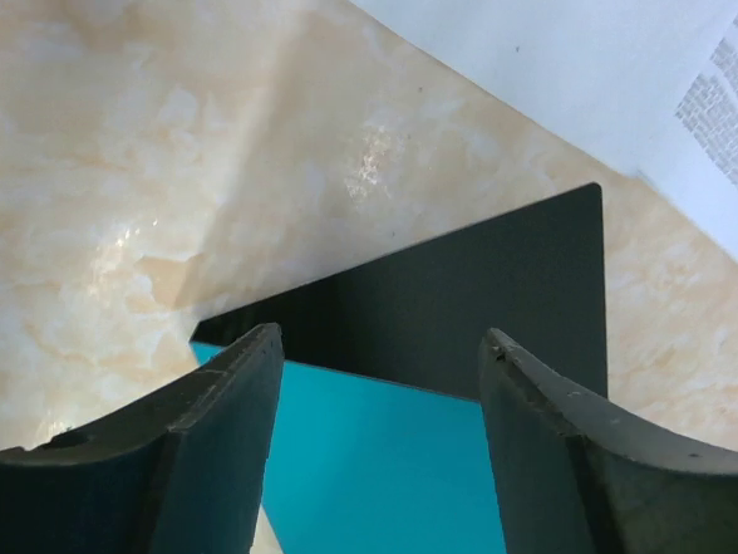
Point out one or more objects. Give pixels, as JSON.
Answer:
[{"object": "teal cover", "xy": [387, 471]}]

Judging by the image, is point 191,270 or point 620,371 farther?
point 620,371

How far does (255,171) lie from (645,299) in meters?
0.278

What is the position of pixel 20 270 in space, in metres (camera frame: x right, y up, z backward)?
(-0.150, 0.003, -0.233)

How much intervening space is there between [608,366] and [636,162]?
0.494 feet

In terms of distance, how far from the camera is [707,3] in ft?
0.922

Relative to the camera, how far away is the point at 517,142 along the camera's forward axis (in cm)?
28.2

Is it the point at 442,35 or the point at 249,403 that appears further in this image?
the point at 442,35

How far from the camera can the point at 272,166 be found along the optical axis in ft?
0.812

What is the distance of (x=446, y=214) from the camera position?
0.288 meters

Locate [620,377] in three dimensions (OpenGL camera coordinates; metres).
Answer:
(0.186, -0.074, -0.397)

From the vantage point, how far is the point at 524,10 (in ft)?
0.826

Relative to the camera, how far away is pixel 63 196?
0.225 meters

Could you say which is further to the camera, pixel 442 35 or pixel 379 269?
pixel 379 269

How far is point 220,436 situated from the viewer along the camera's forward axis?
0.310ft

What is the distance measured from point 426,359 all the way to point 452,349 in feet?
0.058

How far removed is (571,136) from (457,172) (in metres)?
0.069

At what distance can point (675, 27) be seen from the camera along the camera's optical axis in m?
0.281
